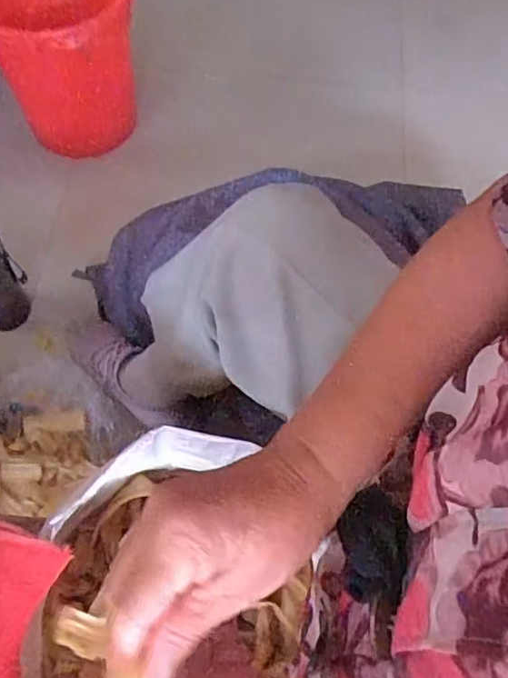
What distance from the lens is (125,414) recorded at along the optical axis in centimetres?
76.4

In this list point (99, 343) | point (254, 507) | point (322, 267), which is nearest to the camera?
point (254, 507)

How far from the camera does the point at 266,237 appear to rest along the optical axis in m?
0.45

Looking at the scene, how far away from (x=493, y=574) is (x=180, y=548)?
4.75 inches

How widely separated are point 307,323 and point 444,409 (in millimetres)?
178

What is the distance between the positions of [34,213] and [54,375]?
1.325 feet

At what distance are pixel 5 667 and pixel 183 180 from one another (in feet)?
3.07

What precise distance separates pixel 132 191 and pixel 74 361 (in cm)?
44.3

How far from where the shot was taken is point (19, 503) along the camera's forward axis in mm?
716

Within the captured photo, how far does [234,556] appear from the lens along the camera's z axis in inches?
9.93

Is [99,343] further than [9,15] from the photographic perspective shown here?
No

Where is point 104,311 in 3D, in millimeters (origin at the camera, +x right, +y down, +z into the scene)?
(-216, -39, 844)

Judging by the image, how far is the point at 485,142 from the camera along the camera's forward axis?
1.42m

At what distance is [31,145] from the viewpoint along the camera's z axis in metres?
1.00

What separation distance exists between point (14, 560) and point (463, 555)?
293 mm

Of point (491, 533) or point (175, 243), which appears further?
point (175, 243)

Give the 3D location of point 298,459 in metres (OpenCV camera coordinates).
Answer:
(0.022, 0.059, 0.288)

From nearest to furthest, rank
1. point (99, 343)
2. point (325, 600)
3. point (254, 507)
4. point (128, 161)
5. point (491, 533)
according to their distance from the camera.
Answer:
point (491, 533)
point (254, 507)
point (325, 600)
point (99, 343)
point (128, 161)

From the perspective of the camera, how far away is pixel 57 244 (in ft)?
3.53

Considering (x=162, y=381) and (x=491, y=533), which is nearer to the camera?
(x=491, y=533)

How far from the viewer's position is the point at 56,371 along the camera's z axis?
30.45 inches

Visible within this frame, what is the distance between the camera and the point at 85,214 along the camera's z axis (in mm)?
1092

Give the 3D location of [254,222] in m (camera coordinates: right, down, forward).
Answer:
(0.001, -0.089, 0.450)
